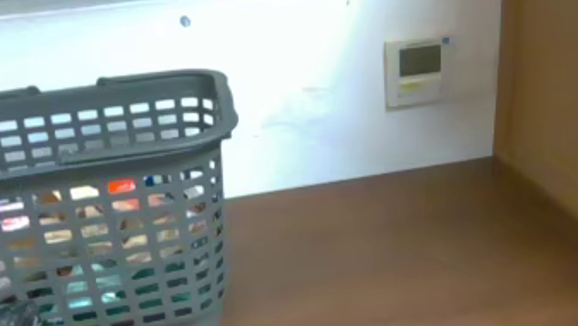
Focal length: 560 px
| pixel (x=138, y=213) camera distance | 23.6 inches |
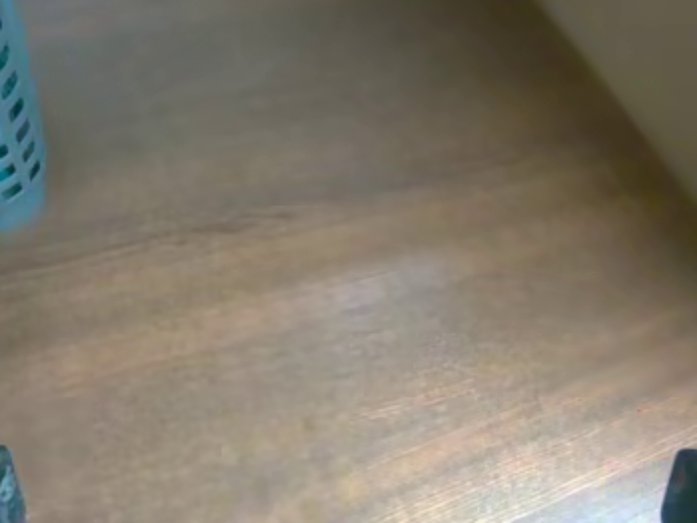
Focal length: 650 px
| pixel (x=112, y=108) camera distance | 23.9 inches |
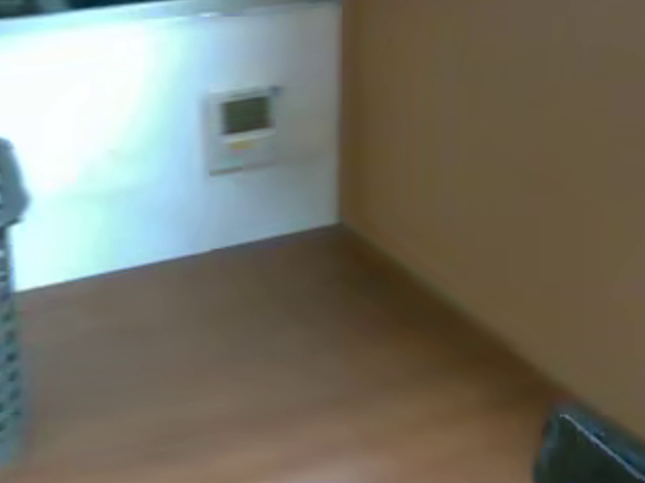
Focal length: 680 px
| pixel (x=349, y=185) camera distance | 44.9 inches |
